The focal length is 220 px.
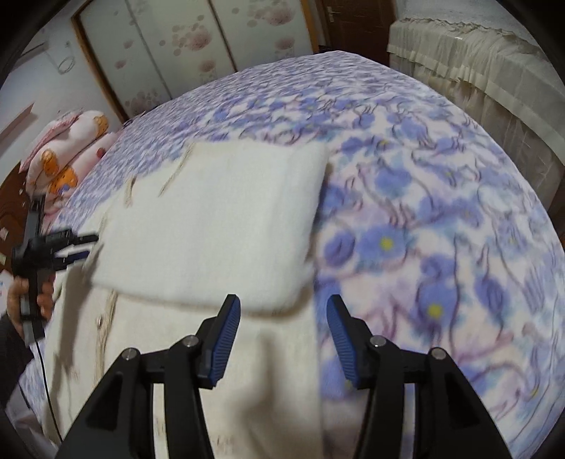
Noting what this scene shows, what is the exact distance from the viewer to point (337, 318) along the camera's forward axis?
9.5 centimetres

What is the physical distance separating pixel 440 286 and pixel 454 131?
27.5cm

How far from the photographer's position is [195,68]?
4.425 ft

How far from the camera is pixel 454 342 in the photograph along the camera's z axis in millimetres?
115

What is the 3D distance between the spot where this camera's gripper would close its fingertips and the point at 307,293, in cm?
4.2

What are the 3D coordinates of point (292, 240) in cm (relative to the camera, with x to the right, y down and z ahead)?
(0.8, -0.2, 18.2)

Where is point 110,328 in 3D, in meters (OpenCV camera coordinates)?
(-0.214, 0.106, 0.188)

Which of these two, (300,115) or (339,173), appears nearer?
(339,173)

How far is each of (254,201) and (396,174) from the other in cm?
16.3

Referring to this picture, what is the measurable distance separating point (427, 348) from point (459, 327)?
33 millimetres

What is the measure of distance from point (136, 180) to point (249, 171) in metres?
0.306

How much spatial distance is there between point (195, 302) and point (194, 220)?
10.4cm

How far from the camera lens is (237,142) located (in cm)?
31.2

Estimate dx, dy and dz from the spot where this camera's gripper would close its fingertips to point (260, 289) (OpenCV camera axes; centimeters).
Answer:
(-2.0, 0.1, 4.4)

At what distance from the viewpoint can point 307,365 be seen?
0.137m

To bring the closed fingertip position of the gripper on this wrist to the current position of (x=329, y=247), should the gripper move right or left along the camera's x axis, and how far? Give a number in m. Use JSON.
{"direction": "right", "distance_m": 0.040}

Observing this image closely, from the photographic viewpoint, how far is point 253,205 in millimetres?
227

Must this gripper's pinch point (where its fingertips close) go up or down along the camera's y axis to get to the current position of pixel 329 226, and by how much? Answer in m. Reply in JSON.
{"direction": "up", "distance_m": 0.053}

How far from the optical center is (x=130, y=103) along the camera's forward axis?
4.961 feet

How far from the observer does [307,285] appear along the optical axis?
0.170m

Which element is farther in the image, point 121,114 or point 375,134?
point 121,114

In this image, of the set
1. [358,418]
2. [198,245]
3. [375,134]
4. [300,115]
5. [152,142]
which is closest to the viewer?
[358,418]

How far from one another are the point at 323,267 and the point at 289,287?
38 millimetres

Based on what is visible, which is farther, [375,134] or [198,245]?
[375,134]

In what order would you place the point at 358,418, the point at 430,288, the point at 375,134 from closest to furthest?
the point at 358,418 < the point at 430,288 < the point at 375,134

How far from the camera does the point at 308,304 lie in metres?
0.162

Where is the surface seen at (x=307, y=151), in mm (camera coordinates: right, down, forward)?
(30, -115, 255)
